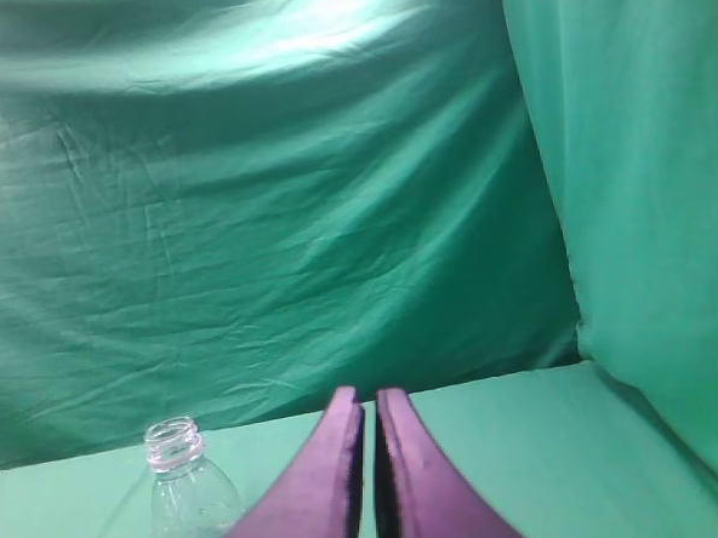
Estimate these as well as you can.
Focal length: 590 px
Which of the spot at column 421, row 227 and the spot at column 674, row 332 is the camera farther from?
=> The spot at column 421, row 227.
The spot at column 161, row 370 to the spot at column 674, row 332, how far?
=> 61.0 centimetres.
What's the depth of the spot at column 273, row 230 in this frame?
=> 74.6 centimetres.
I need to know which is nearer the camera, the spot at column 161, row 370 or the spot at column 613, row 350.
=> The spot at column 613, row 350.
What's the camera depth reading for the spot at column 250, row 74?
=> 69.9 centimetres.
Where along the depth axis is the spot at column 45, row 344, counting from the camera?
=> 79.9 centimetres.
